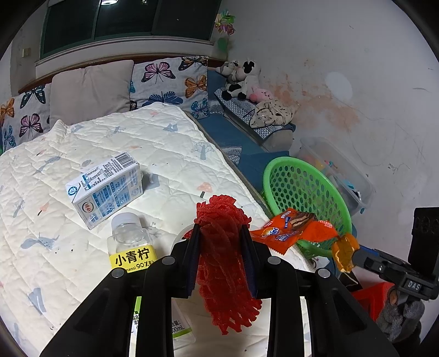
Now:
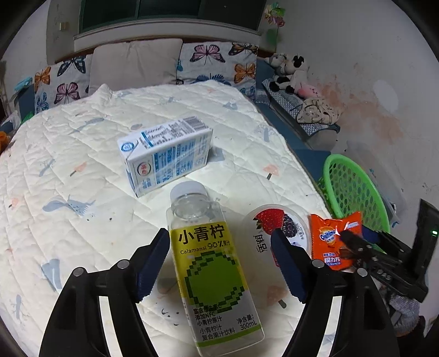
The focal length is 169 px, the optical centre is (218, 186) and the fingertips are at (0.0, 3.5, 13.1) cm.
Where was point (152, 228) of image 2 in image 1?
[103, 254]
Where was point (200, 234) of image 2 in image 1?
[130, 257]
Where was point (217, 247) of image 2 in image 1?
[144, 267]
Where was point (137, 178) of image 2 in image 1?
[84, 215]
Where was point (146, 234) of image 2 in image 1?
[99, 260]
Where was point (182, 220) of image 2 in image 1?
[125, 245]
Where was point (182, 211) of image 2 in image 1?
[123, 238]
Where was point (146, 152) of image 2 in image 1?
[86, 194]
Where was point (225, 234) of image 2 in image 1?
[150, 256]
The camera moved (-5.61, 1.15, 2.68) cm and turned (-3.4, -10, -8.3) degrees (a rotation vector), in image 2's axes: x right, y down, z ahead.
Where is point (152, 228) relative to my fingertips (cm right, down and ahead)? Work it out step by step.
Match in image 1: (103, 254)
Lens distortion: too large to triangulate
Depth by eye ≈ 17.0 cm
Right of the camera ≈ -7.2 cm
Down from the camera ≈ 4.6 cm
Offset = (right, down, depth) − fingertips = (-7.2, 4.6, 17.0) − (0.0, 3.5, 13.1) = (-7.2, 1.1, 3.9) cm
Between the fingers? no
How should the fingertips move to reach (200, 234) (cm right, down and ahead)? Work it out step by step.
Match in image 1: (130, 257)
Lens distortion: too large to triangulate
Depth by eye ≈ 13.3 cm
Right of the camera = (x − centre x) × depth / focal length = (200 − 218) × 13.3 / 169 = -1.4 cm
Down from the camera = (y − centre y) × depth / focal length = (234 − 186) × 13.3 / 169 = 3.8 cm
Offset = (right, down, depth) − fingertips = (-1.4, 3.8, 13.3) − (0.0, 3.5, 13.1) = (-1.4, 0.3, 0.2) cm
Between the fingers? yes
